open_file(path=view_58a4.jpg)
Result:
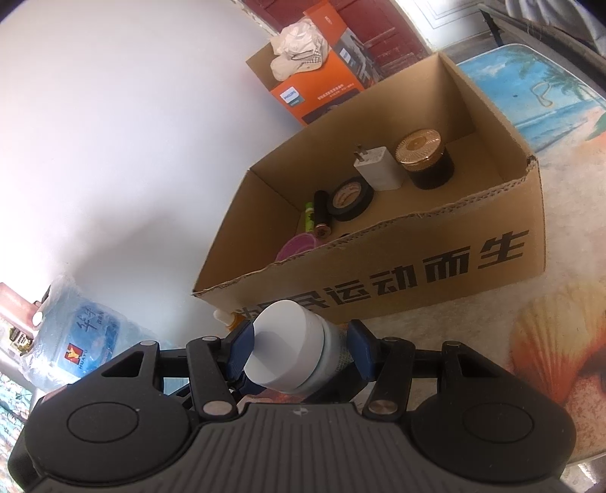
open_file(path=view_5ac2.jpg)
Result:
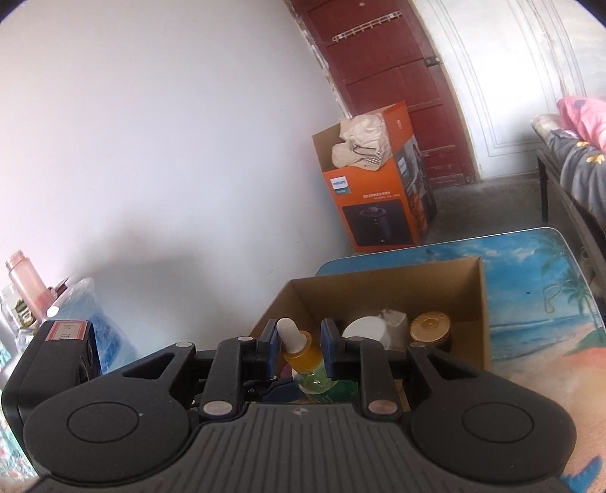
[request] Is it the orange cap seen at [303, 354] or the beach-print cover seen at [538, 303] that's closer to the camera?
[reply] the orange cap
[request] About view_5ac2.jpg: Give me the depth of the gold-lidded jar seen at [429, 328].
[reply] 0.328 m
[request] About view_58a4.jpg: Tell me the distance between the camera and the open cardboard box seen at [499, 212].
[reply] 0.113 m
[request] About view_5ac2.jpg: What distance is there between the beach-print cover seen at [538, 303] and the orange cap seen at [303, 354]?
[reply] 0.381 m
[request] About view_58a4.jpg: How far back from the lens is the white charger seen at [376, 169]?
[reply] 0.297 m
